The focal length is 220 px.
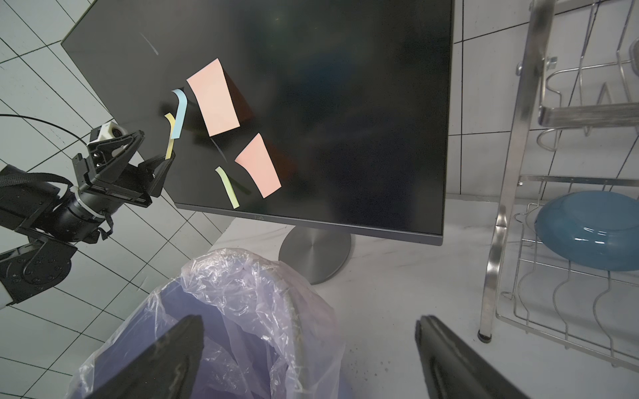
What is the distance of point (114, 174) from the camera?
328 millimetres

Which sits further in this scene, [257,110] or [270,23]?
[257,110]

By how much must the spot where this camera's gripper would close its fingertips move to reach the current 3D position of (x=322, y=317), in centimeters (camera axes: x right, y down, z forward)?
(1.1, 5.4, 12.0)

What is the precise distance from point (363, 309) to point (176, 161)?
46.6 cm

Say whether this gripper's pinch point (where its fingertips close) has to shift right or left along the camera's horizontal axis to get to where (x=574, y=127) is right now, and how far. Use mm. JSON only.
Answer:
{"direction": "right", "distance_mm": 152}

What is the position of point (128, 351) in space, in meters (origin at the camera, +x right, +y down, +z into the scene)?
(-0.205, 0.160, 0.252)

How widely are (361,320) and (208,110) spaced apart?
0.425m

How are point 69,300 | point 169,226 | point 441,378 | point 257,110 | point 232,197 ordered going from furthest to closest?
point 169,226
point 69,300
point 232,197
point 257,110
point 441,378

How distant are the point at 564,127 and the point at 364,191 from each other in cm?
17.6

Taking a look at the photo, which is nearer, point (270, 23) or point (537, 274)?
point (270, 23)

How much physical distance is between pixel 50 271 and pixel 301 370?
0.372 m

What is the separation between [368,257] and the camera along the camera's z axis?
50.8 cm

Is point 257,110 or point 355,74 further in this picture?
point 257,110

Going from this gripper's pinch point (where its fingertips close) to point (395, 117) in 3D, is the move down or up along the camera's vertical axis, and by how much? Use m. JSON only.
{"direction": "up", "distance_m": 0.126}

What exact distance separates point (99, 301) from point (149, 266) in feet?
0.444

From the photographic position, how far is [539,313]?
0.328 metres

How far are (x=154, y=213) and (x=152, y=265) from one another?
158mm

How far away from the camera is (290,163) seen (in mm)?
317

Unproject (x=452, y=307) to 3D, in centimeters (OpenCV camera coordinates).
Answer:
(23.9, 16.9, 37.7)

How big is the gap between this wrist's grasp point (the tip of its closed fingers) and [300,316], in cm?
9.6

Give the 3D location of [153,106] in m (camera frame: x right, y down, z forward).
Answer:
(-0.272, -0.150, 0.387)

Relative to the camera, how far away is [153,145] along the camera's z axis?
46.6 centimetres

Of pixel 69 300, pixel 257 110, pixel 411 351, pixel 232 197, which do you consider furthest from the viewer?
pixel 69 300

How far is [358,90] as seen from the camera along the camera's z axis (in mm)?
220

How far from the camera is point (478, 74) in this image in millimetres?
373

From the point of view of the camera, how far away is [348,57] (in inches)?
8.16

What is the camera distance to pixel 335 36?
202 mm
